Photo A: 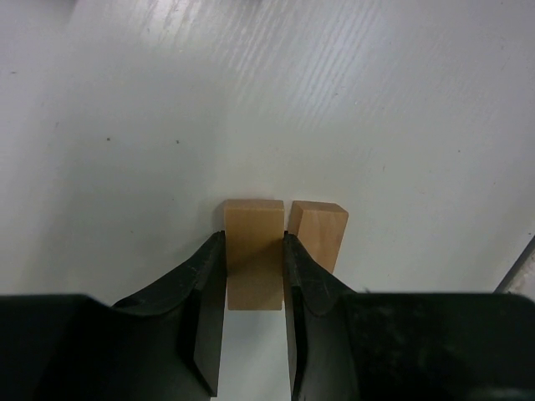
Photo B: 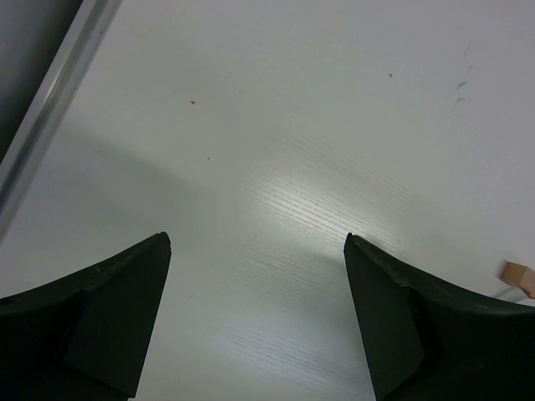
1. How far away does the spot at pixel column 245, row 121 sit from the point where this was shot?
approx. 32.0 centimeters
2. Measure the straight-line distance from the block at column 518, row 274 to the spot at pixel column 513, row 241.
approx. 4.2 centimeters
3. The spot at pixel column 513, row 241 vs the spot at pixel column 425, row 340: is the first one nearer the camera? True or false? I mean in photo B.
false
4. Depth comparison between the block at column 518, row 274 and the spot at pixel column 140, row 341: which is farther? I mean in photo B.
the block at column 518, row 274
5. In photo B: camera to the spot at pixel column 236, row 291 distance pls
approx. 33.1 centimeters
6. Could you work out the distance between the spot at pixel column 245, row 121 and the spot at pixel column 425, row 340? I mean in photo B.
approx. 27.7 centimeters
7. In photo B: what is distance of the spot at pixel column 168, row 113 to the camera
approx. 30.4 centimeters
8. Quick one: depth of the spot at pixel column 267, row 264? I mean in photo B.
approx. 33.6 centimeters
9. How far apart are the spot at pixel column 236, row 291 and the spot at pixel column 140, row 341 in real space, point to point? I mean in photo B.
approx. 21.9 centimeters
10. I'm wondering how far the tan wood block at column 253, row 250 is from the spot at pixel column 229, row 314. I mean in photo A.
approx. 4.9 centimeters
